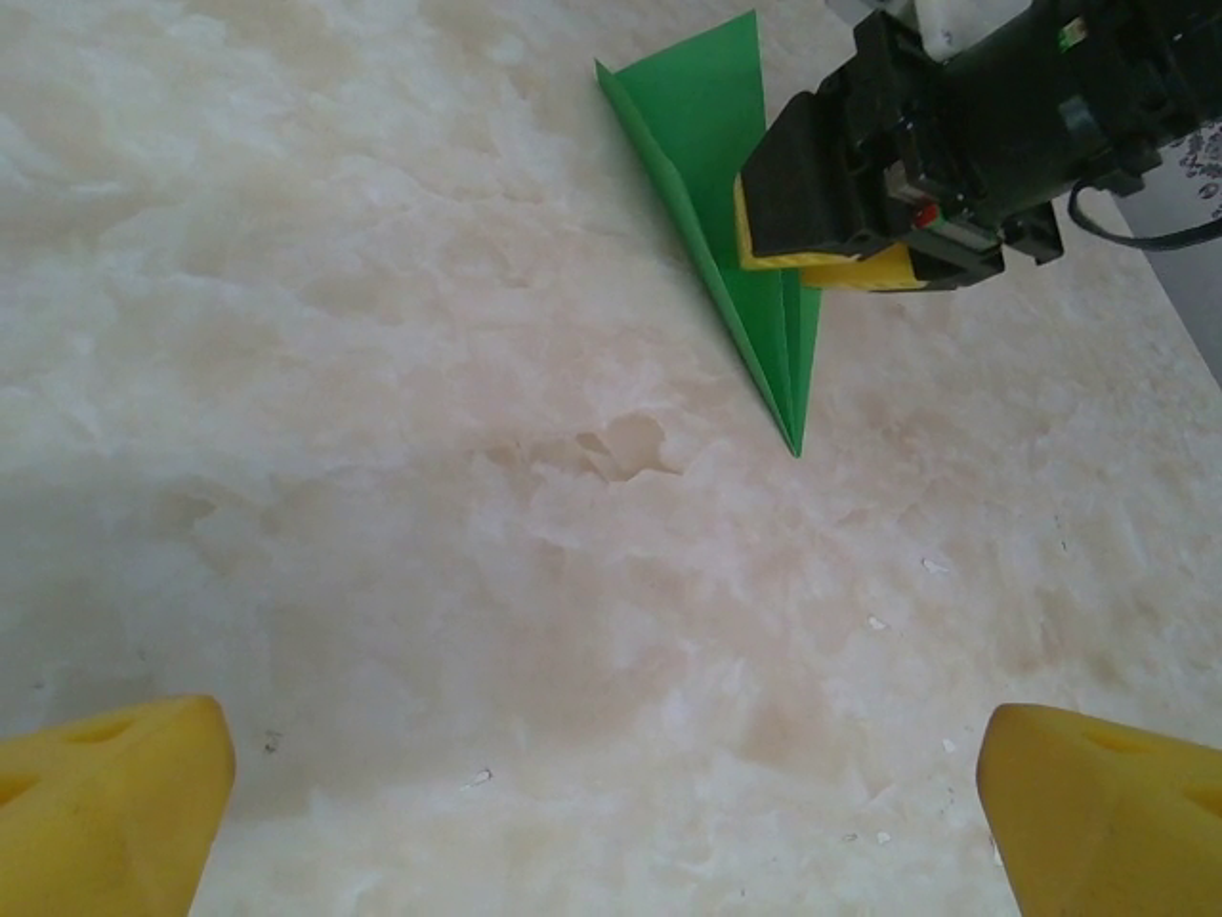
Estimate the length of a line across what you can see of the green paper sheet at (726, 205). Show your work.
True span ≈ 19.1 cm
Endpoints: (676, 46), (801, 443)
Span in pixels = √((801 − 676)² + (443 − 46)²) = 416 px
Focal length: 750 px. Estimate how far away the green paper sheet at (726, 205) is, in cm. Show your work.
Depth = focal length × true span ÷ span in pixels = 750 × 19.1 ÷ 416 = 34.4 cm
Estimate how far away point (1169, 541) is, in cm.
45.7
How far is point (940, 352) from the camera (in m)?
0.420
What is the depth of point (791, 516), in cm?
31.2
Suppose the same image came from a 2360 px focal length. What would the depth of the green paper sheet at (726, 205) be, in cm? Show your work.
Depth = focal length × true span ÷ span in pixels = 2360 × 19.1 ÷ 416 = 108.4 cm
